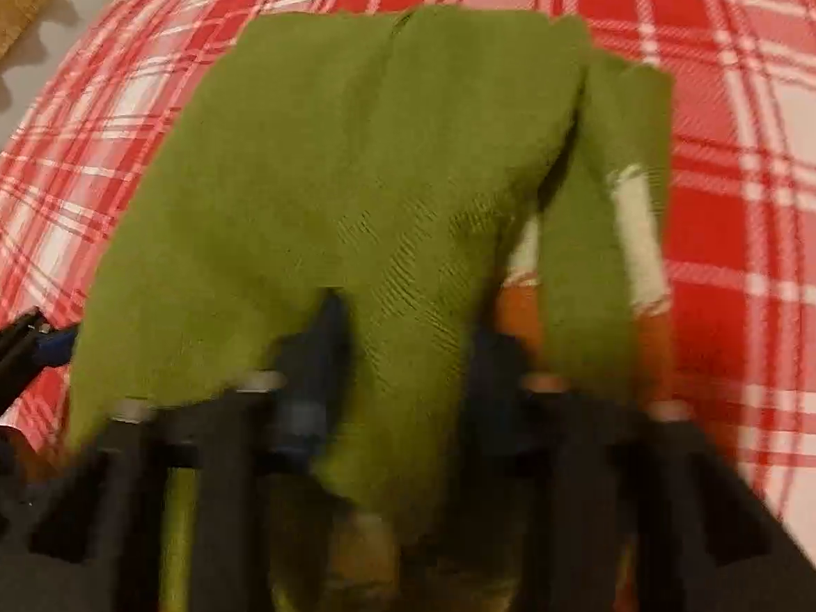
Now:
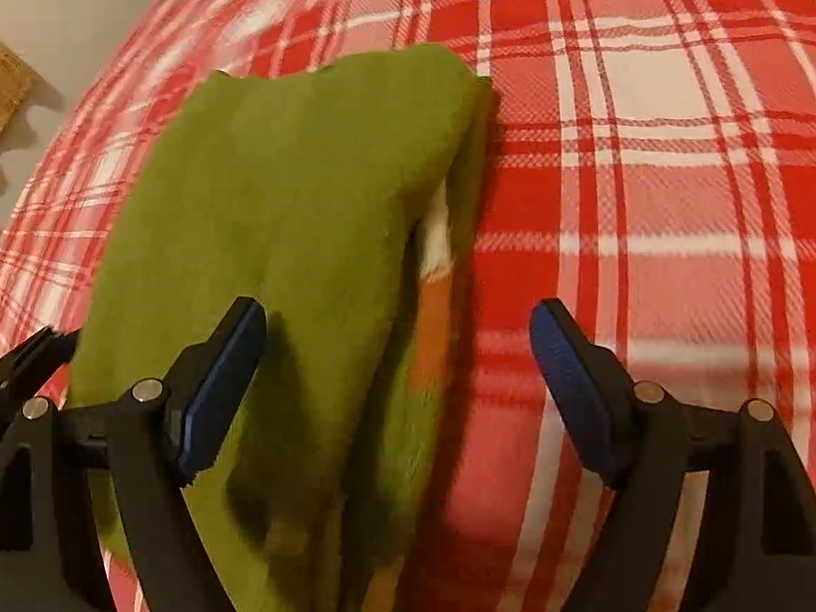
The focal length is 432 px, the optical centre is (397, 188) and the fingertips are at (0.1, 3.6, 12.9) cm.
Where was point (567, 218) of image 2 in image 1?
[757, 256]
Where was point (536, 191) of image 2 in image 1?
[722, 220]
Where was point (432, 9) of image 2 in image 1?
out of view
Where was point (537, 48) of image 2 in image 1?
[706, 56]
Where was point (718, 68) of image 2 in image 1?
out of view
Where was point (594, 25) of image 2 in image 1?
[760, 47]
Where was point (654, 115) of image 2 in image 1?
out of view
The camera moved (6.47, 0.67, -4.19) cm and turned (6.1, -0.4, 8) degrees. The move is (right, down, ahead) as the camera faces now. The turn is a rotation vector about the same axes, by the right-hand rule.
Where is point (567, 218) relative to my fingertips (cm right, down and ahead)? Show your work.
In image 1: (757, 256)
Lens distortion: too large to triangulate
Depth by eye: about 14.7 cm
Right of the camera: about 6.2 cm
Down from the camera: about 1.1 cm
Offset = (right, down, depth) - fingertips = (6.2, 1.1, 14.7) - (0.1, 3.6, 12.9) = (6.1, -2.5, 1.8) cm
Between the fingers? no
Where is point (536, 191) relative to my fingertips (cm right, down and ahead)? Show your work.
In image 1: (722, 220)
Lens distortion: too large to triangulate
Depth by eye: about 16.0 cm
Right of the camera: about 5.4 cm
Down from the camera: about 0.1 cm
Offset = (right, down, depth) - fingertips = (5.4, 0.1, 16.0) - (0.1, 3.6, 12.9) = (5.3, -3.5, 3.1) cm
Between the fingers? no
